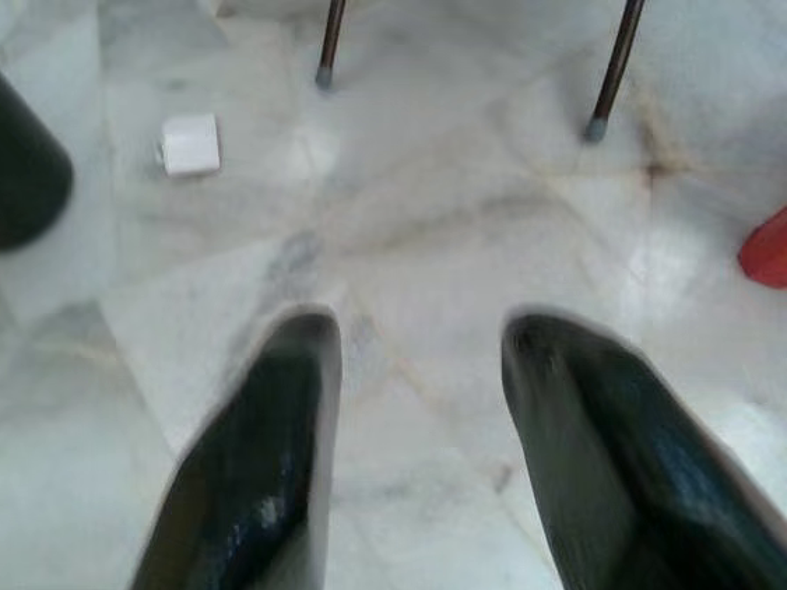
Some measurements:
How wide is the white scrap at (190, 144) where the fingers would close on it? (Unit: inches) around 3.5in
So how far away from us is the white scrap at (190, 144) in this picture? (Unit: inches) around 32.7in
